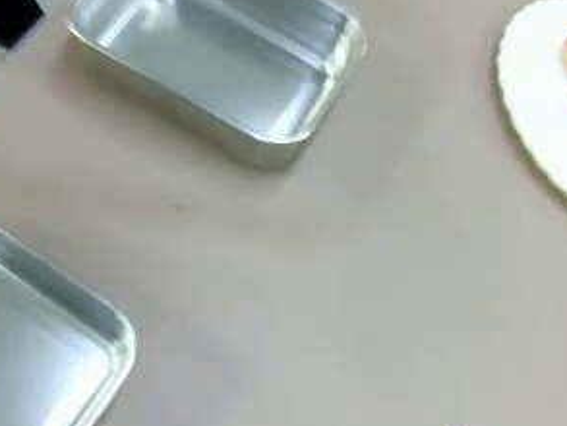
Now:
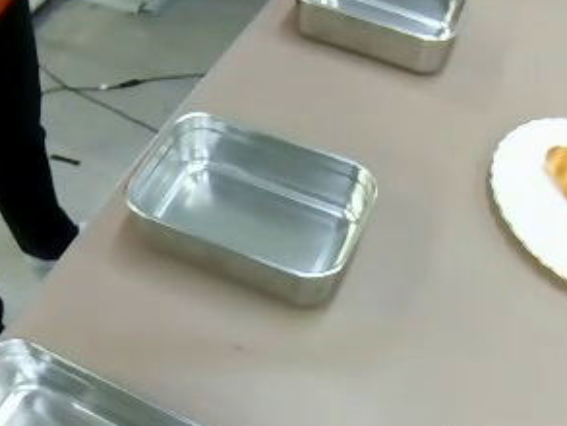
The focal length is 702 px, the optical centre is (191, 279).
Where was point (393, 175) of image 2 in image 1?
[388, 29]
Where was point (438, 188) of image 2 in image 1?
[436, 53]
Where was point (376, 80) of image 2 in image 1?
out of view
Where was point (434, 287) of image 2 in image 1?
[412, 167]
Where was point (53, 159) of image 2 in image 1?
out of view
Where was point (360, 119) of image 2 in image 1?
out of view
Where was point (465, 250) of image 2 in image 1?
[454, 131]
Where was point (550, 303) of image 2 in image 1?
[538, 210]
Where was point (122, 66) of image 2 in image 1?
out of view
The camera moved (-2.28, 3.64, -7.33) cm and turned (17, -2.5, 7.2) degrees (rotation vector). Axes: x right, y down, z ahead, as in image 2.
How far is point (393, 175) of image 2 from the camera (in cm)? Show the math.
Match in image 1: (388, 29)
Lens distortion: too large to triangulate
Depth ≈ 63.1 cm
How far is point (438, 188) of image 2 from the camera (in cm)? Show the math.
Match in image 1: (436, 53)
Lens distortion: too large to triangulate
Depth ≈ 62.0 cm
